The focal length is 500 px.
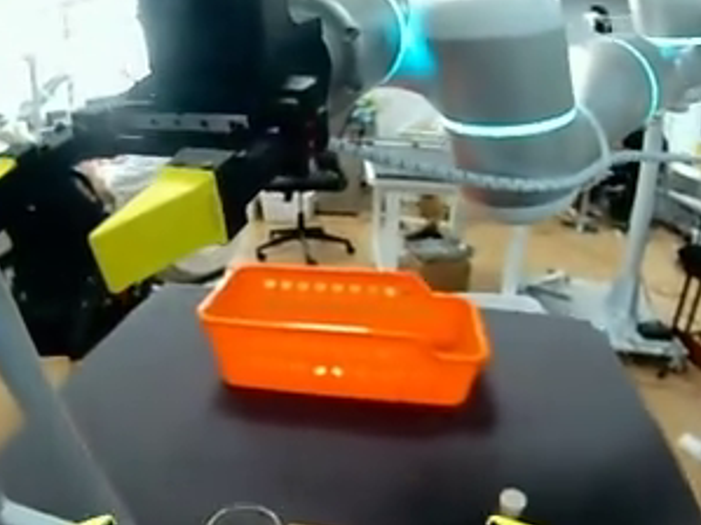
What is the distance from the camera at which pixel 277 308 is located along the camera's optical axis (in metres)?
0.62

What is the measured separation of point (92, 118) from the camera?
21.8 cm

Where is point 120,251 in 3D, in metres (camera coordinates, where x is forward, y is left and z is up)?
(0.129, 0.064, 0.004)

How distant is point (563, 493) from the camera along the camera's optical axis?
0.38m

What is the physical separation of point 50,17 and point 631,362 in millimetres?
6608

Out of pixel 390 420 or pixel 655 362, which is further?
pixel 655 362

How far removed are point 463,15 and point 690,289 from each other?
358.9 cm

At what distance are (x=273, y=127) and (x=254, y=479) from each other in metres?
0.32

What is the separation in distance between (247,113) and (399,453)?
0.34 m

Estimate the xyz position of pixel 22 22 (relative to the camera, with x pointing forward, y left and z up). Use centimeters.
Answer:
(438.4, 363.0, 300.8)

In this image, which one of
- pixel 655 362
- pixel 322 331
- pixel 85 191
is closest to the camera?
pixel 322 331

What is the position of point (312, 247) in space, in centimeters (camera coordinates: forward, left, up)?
(321.0, 23.9, 9.9)

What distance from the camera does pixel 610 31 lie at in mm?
1844

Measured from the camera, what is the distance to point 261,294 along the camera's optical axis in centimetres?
61.7

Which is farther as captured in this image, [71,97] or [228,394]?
[71,97]

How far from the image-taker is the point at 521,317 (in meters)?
0.70

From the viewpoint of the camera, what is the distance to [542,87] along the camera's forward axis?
0.963 ft

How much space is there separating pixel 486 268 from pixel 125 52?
4.67 m

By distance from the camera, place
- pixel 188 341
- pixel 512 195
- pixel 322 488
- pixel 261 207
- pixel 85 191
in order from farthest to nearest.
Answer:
pixel 261 207
pixel 85 191
pixel 188 341
pixel 322 488
pixel 512 195

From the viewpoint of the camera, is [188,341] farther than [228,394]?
Yes

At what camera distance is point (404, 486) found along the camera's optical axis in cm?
39.2

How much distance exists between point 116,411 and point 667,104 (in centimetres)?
66.3

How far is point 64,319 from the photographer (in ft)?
3.76
